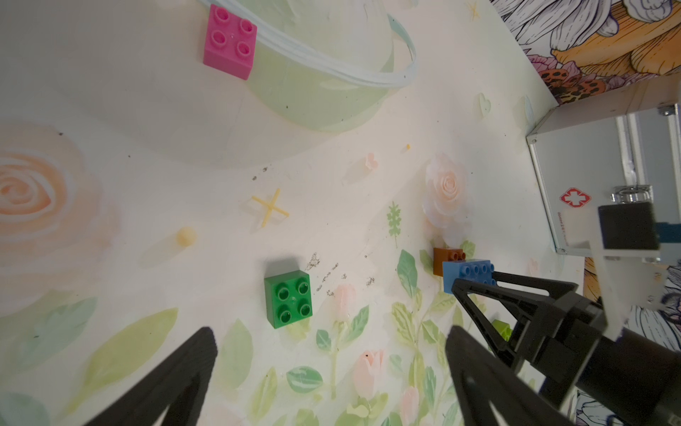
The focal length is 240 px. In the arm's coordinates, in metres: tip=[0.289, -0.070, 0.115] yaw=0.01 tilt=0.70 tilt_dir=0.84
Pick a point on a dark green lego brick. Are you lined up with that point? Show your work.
Dark green lego brick: pixel (287, 287)
Going straight down, the gripper lands at: (267, 280)
Error right in the picture ≈ 0.011 m
Error up in the picture ≈ -0.004 m
Picture right, in the arm's axes = (cos(yaw), sin(yaw)) = (cos(0.01), sin(0.01)) = (1.000, 0.010)
Picture up, in the arm's axes = (-sin(yaw), cos(yaw)) = (-0.010, 1.000)
Move = error right · picture right + error up · picture up = 0.011 · (1.000, 0.010) + (-0.004) · (-0.010, 1.000) = (0.011, -0.004) m
Goal = tip + move = (0.289, -0.070) + (0.011, -0.004) = (0.300, -0.074) m
Length of the move = √(0.011² + (-0.004)²) = 0.012 m
Lined up (within 0.02 m)? 0.012 < 0.02, so yes
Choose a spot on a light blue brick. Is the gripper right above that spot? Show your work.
Light blue brick: pixel (474, 269)
Going straight down, the gripper lands at: (267, 280)
Error right in the picture ≈ 0.216 m
Error up in the picture ≈ -0.010 m (measured parallel to the ground, though from here the point appears above the landing spot)
Picture right, in the arm's axes = (cos(yaw), sin(yaw)) = (cos(0.01), sin(0.01)) = (1.000, 0.010)
Picture up, in the arm's axes = (-sin(yaw), cos(yaw)) = (-0.010, 1.000)
Move = error right · picture right + error up · picture up = 0.216 · (1.000, 0.010) + (-0.010) · (-0.010, 1.000) = (0.216, -0.008) m
Goal = tip + move = (0.289, -0.070) + (0.216, -0.008) = (0.505, -0.078) m
Length of the move = √(0.216² + (-0.008)²) = 0.216 m
Lined up (within 0.02 m)? 0.216 ≥ 0.02, so no
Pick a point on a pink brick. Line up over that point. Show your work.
Pink brick: pixel (230, 34)
Going straight down, the gripper lands at: (267, 280)
Error right in the picture ≈ -0.028 m
Error up in the picture ≈ 0.165 m
Picture right, in the arm's axes = (cos(yaw), sin(yaw)) = (cos(0.01), sin(0.01)) = (1.000, 0.010)
Picture up, in the arm's axes = (-sin(yaw), cos(yaw)) = (-0.010, 1.000)
Move = error right · picture right + error up · picture up = -0.028 · (1.000, 0.010) + 0.165 · (-0.010, 1.000) = (-0.030, 0.165) m
Goal = tip + move = (0.289, -0.070) + (-0.030, 0.165) = (0.259, 0.095) m
Length of the move = √((-0.030)² + 0.165²) = 0.168 m
Lined up before moving (within 0.02 m)? 0.168 ≥ 0.02, so no
